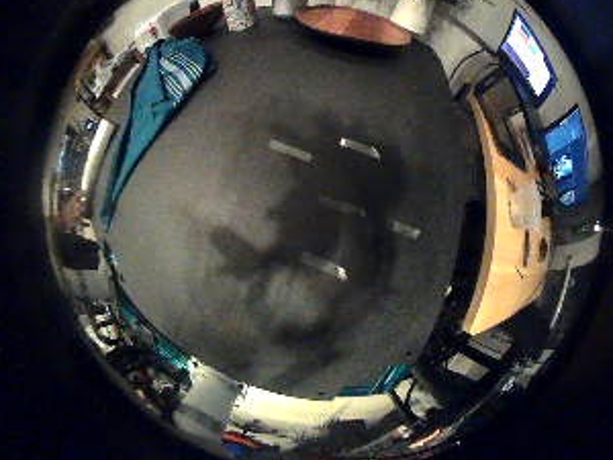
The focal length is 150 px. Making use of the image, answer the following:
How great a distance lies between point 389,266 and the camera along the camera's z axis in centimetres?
15.5

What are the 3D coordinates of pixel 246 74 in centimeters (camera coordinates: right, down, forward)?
(-10.6, -23.4, 15.3)

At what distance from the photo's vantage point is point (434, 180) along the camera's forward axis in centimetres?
15.0

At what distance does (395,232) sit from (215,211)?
0.655 feet

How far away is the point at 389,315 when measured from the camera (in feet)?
0.514

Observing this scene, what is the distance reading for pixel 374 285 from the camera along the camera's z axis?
0.156 meters

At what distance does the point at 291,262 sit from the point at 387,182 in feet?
0.446

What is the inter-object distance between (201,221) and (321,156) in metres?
0.156

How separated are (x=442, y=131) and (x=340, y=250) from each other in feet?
0.801

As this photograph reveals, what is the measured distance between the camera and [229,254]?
0.159m

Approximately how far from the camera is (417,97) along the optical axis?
149 millimetres

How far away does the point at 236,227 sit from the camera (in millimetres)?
158

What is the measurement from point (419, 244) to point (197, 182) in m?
0.274

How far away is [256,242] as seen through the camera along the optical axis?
0.517 feet

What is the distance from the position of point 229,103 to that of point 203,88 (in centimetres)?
8.3

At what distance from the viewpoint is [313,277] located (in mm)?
157

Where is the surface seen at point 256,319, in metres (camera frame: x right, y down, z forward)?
(-0.056, 0.102, 0.160)

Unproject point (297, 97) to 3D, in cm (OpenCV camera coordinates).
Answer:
(-1.7, -17.1, 15.3)
